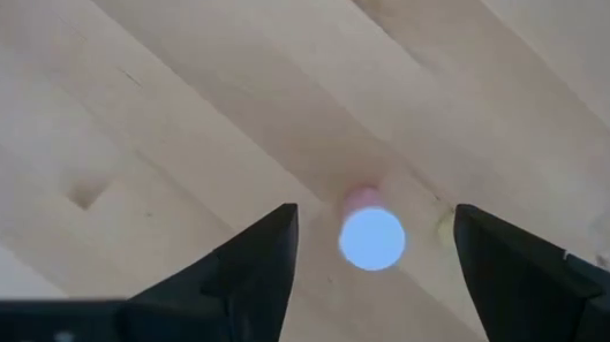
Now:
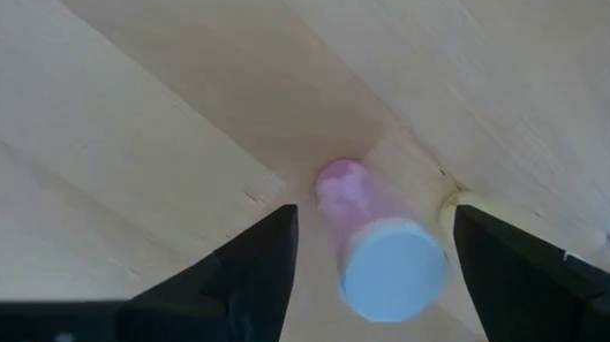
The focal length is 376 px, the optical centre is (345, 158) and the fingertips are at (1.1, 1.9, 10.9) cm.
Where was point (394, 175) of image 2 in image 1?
[400, 199]
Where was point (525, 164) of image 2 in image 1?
[506, 193]
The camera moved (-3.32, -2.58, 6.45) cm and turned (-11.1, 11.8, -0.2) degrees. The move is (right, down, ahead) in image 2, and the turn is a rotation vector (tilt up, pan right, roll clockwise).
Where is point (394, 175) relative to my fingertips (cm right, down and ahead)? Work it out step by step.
Same point in image 1: (400, 199)
Lens distortion: small
Without the rotation = (400, 199) rotated by (11.1, -11.8, 0.2) degrees = (322, 126)
Disparity in x = 322 - 394 = -72 px
Pixels from centre = 322 - 345 = -23 px
Depth = (focal length × move right - pixels from centre × move ahead) / disparity = (376 × (-3.32) - (-23) × 6.45) / (-72) = (-1248.32 - (-148.35)) / (-72) = -1099.97 / (-72) = 15.3 cm
Right of the camera = (x - centre x) × depth / focal length = (394 - 345) × 15.3 / 376 = 2.0 cm
Down from the camera = (y - centre y) × depth / focal length = (175 - 158) × 15.3 / 376 = 0.7 cm
Offset = (right, down, depth) - fingertips = (2.0, 0.7, 15.3) - (1.1, 1.9, 10.9) = (0.9, -1.2, 4.4) cm
Between the fingers? no
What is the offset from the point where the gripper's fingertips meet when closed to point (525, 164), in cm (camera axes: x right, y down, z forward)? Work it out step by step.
Same point in image 1: (506, 193)
Lens distortion: small
Without the rotation = (506, 193) rotated by (11.1, -11.8, 0.2) degrees = (421, 120)
Disparity in x = 421 - 525 = -104 px
Pixels from centre = 421 - 345 = 76 px
Depth = (focal length × move right - pixels from centre × move ahead) / disparity = (376 × (-3.32) - 76 × 6.45) / (-104) = (-1248.32 - 490.2) / (-104) = -1738.52 / (-104) = 16.7 cm
Right of the camera = (x - centre x) × depth / focal length = (525 - 345) × 16.7 / 376 = 8.0 cm
Down from the camera = (y - centre y) × depth / focal length = (164 - 158) × 16.7 / 376 = 0.3 cm
Offset = (right, down, depth) - fingertips = (8.0, 0.3, 16.7) - (1.1, 1.9, 10.9) = (6.9, -1.6, 5.8) cm
Between the fingers? no
